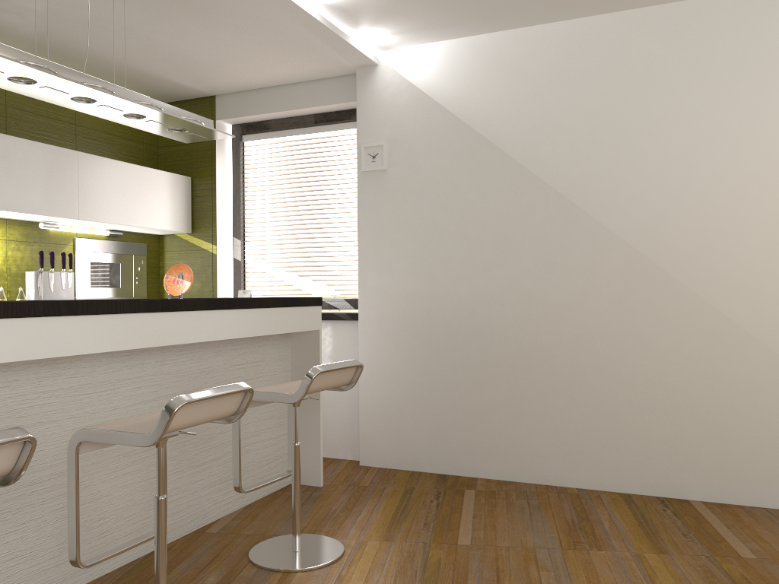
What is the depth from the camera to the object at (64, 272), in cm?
434.0
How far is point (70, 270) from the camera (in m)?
4.380
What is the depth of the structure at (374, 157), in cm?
446.2
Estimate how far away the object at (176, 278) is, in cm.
363.1
